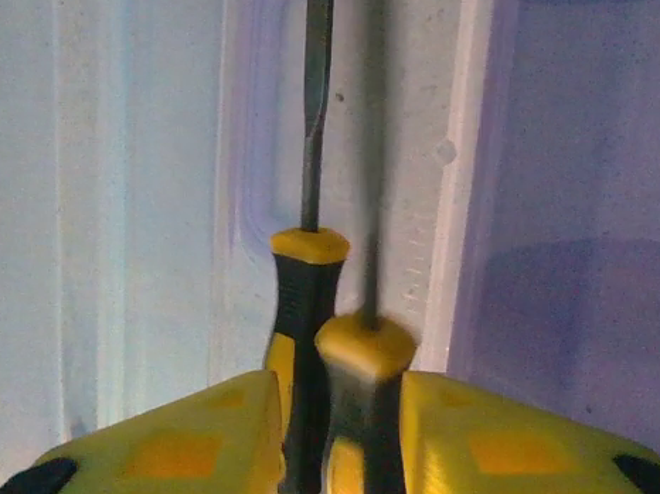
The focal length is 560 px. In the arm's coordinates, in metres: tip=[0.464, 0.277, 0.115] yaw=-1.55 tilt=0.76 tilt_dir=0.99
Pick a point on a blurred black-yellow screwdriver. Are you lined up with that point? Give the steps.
Blurred black-yellow screwdriver: at (366, 416)
Going straight down, the gripper lands at: (357, 390)
Offset right in the picture ~ 0.002 m
Offset up in the picture ~ -0.005 m
Picture right, in the arm's axes = (cos(yaw), sin(yaw)) = (cos(-1.55), sin(-1.55)) = (0.021, -1.000)
Picture up, in the arm's axes = (-sin(yaw), cos(yaw)) = (1.000, 0.021)
Move = offset right * picture right + offset up * picture up = 0.002 * (0.021, -1.000) + (-0.005) * (1.000, 0.021) = (-0.005, -0.002) m
Goal = tip + move = (0.464, 0.277) + (-0.005, -0.002) = (0.459, 0.275) m
Distance to move = sqrt((-0.005)**2 + (-0.002)**2) = 0.005 m
Lined up (within 0.02 m)? 0.005 < 0.02, so yes
